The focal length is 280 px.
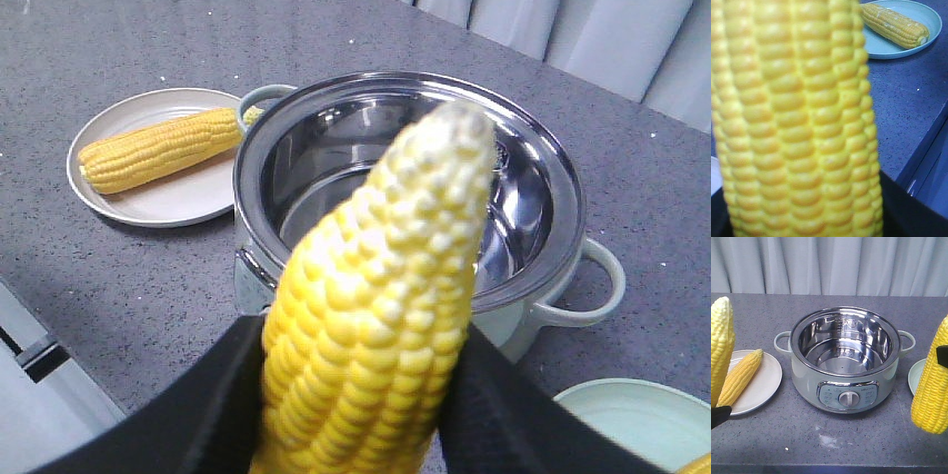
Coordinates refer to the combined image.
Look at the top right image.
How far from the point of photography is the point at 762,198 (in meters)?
0.074

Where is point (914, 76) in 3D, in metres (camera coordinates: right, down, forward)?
(0.140, -0.070, 0.479)

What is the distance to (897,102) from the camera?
0.444 meters

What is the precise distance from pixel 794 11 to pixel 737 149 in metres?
0.038

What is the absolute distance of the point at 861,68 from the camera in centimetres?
8.1

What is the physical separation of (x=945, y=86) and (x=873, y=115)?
1.339 feet

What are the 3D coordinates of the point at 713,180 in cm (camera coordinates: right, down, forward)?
(-15.7, 8.4, 37.2)

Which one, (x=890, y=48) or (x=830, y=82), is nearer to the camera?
(x=830, y=82)

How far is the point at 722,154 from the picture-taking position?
2.98 inches

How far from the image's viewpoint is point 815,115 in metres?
0.072

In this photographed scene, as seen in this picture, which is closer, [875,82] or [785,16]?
[785,16]

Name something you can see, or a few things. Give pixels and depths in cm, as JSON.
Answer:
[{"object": "pale green plate", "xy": [930, 15], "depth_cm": 55.3}]

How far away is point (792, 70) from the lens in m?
0.068

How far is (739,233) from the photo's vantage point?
0.079m

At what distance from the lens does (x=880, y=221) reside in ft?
0.279

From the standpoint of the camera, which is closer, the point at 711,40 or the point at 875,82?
the point at 711,40

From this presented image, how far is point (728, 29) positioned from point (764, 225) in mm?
52
